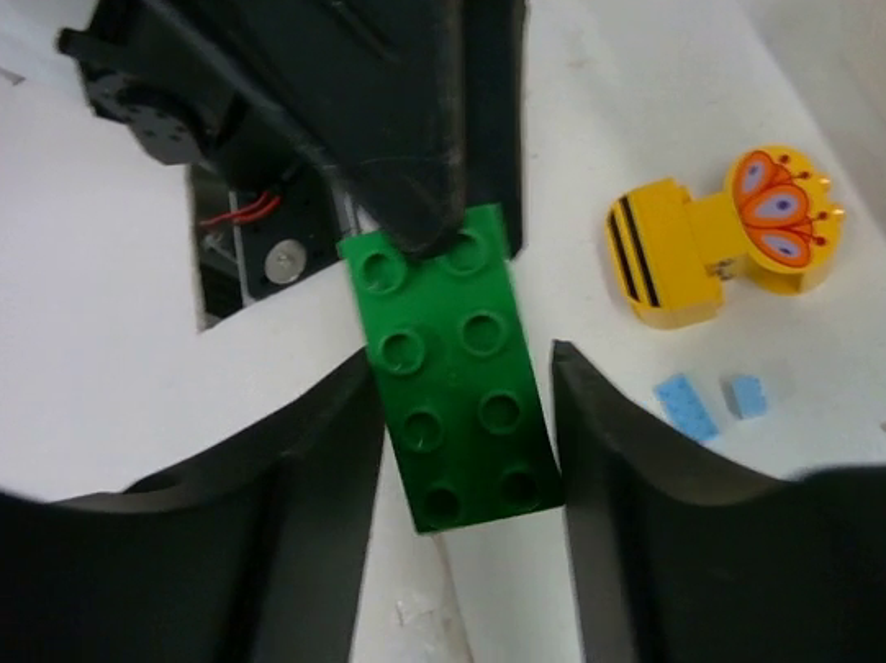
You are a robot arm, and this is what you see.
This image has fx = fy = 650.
**Question:** If a robot sorting these two by position mixed up its rule and ordered them left-to-right instead of right-to-left, which comes first, the green lego near (441, 318) or the yellow-orange lego near (772, 228)?
**Answer:** the green lego

**Question:** A person stands opposite the camera, facing it. Is 'reach right from the green lego near (441, 318)' the right advice for getting the yellow-orange lego near (772, 228)?
**Answer:** no

**Question:** If the yellow-orange lego near (772, 228) were moved to exactly where the green lego near (441, 318) is, would it look smaller in the photo?
**Answer:** no

